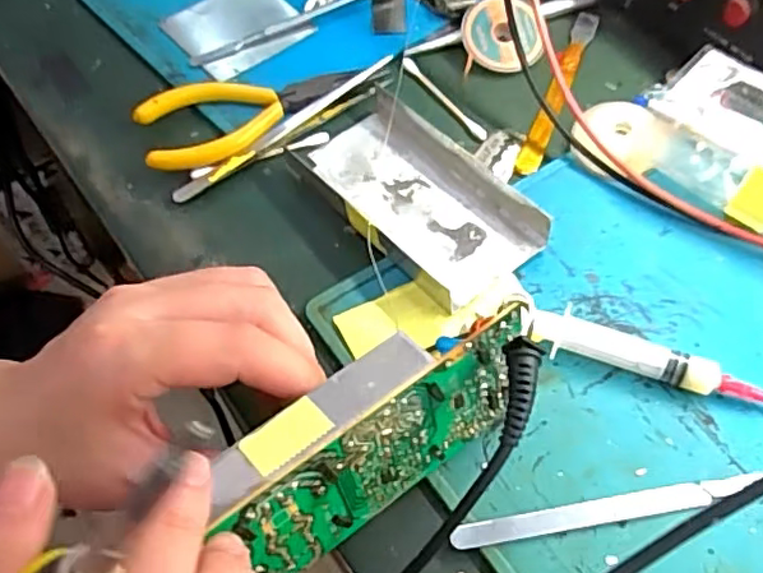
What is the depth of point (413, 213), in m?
0.328
